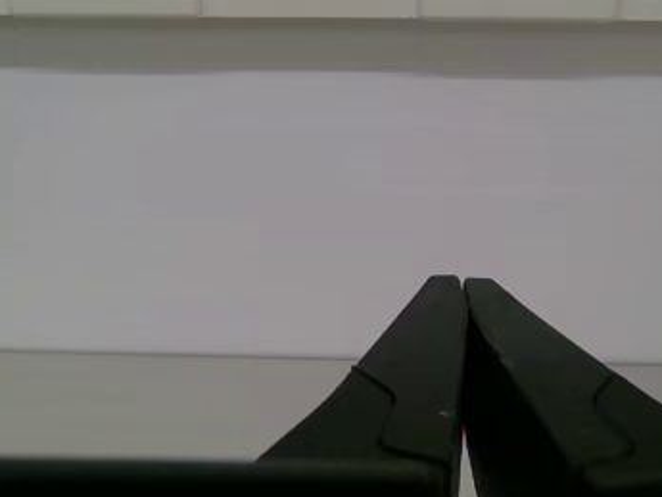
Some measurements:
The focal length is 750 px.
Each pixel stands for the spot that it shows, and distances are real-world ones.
Operator: how far between the spot at (425,39) and the spot at (112,296)
Robot: 34.6cm.
Operator: Would you say the spot at (415,367) or the spot at (277,156) is farther from the camera?
Robot: The spot at (277,156).
Operator: Looking at this photo, is the spot at (513,89) or the spot at (236,334) farther from where the picture was taken?
Robot: The spot at (236,334).
Operator: What is the distance between the camera and the spot at (112,296)?
Robot: 63.7cm.
